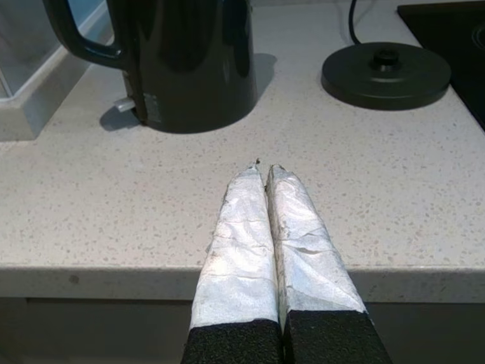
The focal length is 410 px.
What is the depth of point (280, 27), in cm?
63.7
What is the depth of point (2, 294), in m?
0.34
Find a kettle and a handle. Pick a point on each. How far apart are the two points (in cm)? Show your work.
Kettle: pixel (180, 51), depth ≈ 35.3 cm
Handle: pixel (101, 54), depth ≈ 34.5 cm
Gap in the image plane ≈ 6.5 cm
Depth gap = 35.3 - 34.5 = 0.8 cm
Total distance = sqrt(gap in the image plane^2 + depth gap^2) = sqrt(6.5^2 + 0.8^2) = 6.5 cm
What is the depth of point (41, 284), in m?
0.32
